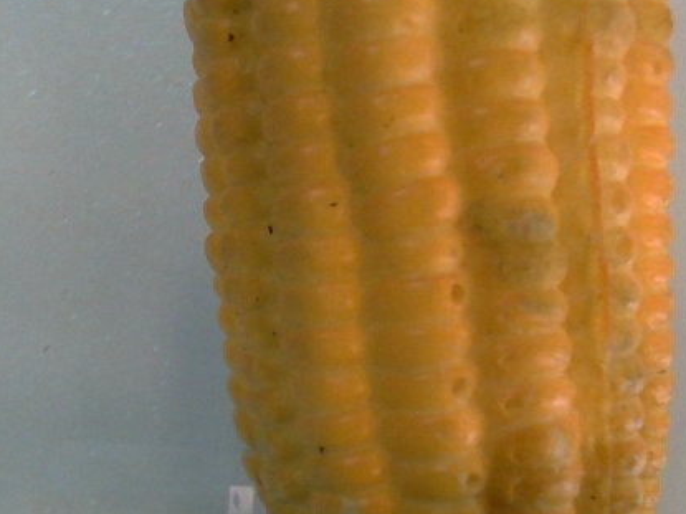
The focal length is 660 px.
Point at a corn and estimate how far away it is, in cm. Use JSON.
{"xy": [433, 104], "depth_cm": 5.6}
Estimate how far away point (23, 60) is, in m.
0.105
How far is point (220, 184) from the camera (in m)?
0.063
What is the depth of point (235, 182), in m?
0.062
